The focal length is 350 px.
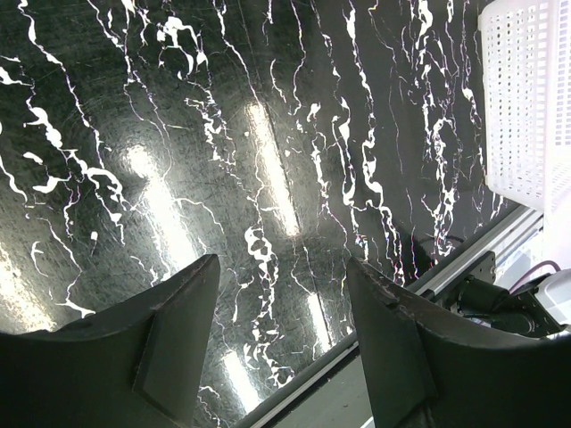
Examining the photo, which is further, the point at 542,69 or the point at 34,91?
the point at 542,69

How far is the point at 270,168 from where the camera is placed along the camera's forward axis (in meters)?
0.344

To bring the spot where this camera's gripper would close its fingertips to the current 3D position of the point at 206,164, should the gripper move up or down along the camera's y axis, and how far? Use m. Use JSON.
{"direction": "up", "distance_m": 0.066}

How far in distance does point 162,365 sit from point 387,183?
401 mm

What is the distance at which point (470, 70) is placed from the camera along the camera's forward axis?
495 millimetres

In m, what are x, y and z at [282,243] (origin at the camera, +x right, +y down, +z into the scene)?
(-0.005, 0.028, 0.369)

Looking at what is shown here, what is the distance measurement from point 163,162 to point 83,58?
0.090m

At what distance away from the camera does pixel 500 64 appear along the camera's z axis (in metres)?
0.476

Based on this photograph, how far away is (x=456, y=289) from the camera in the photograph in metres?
0.573

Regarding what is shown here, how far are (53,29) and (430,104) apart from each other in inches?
16.40

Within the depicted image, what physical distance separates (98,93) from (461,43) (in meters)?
0.461

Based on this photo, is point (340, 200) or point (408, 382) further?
point (340, 200)

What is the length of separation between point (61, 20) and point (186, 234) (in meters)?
0.178

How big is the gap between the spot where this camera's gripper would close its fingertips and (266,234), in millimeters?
207

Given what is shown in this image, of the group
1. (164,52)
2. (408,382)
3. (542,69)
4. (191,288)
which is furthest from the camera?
(542,69)

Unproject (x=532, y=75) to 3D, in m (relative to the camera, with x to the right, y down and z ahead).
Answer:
(0.318, -0.184, 0.445)

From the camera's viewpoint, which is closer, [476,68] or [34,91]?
[34,91]

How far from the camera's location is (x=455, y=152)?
51.2cm

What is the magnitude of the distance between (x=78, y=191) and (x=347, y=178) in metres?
0.270

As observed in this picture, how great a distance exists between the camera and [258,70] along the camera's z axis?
1.038ft

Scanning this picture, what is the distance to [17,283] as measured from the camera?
24.6cm

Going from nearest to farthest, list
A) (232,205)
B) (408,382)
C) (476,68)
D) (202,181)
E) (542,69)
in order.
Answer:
(408,382), (202,181), (232,205), (542,69), (476,68)

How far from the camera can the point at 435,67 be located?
1.482 ft

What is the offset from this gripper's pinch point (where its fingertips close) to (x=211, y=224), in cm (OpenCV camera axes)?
(-6.7, -1.3, 17.1)

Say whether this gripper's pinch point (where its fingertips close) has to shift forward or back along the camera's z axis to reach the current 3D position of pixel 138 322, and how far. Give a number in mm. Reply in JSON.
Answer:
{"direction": "back", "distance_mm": 75}

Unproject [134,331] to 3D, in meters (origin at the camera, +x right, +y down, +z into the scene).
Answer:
(-0.030, 0.023, 0.068)

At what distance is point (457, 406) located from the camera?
0.199 feet
